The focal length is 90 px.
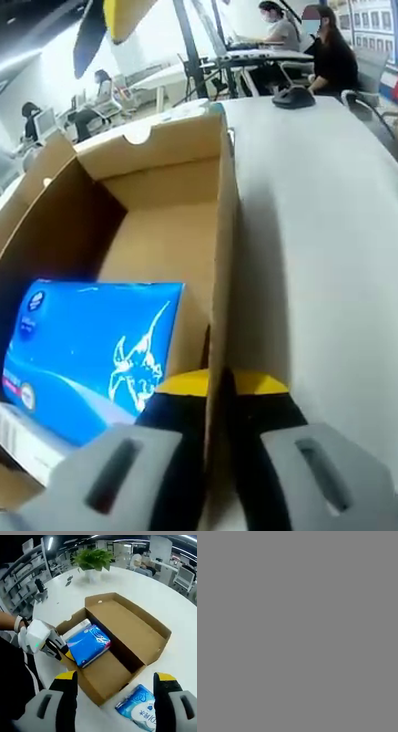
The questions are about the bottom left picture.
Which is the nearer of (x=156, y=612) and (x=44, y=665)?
(x=44, y=665)

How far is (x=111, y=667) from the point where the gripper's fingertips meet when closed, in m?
0.162

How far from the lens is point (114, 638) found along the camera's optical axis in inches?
9.64

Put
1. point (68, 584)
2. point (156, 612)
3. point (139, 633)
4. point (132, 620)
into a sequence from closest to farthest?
point (139, 633)
point (132, 620)
point (156, 612)
point (68, 584)

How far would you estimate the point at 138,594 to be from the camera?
1.593ft

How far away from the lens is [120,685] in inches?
9.26

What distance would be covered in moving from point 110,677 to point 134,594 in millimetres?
508

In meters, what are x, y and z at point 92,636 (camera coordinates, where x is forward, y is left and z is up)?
(0.286, 0.020, -0.010)

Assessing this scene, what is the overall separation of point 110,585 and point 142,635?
0.528 m

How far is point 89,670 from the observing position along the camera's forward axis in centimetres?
28.2

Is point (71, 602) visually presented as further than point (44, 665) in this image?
Yes

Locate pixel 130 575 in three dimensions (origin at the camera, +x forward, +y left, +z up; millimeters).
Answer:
(723, -311, 631)

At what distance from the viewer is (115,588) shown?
0.561m

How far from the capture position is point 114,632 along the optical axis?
243 millimetres

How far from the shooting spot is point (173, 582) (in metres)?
1.267

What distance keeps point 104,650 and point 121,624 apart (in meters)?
0.101

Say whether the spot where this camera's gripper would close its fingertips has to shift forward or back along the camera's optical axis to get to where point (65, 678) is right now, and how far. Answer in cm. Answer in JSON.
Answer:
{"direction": "back", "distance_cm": 3.6}

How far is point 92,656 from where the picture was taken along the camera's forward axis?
0.263 meters

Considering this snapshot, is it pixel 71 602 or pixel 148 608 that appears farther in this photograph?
pixel 71 602

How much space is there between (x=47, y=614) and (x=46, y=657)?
32.8 centimetres

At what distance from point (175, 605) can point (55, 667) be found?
0.779 meters

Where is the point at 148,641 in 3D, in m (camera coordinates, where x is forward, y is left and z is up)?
(0.229, -0.150, -0.024)

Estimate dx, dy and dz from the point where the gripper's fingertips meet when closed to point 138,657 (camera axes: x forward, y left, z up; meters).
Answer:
(0.067, -0.068, 0.000)

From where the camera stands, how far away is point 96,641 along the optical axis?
0.897 ft

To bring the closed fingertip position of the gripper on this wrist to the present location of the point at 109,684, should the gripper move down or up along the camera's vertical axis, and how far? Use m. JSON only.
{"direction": "down", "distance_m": 0.106}

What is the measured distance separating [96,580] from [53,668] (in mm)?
758

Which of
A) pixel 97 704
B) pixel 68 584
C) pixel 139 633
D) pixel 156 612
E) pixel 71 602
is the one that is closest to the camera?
pixel 97 704
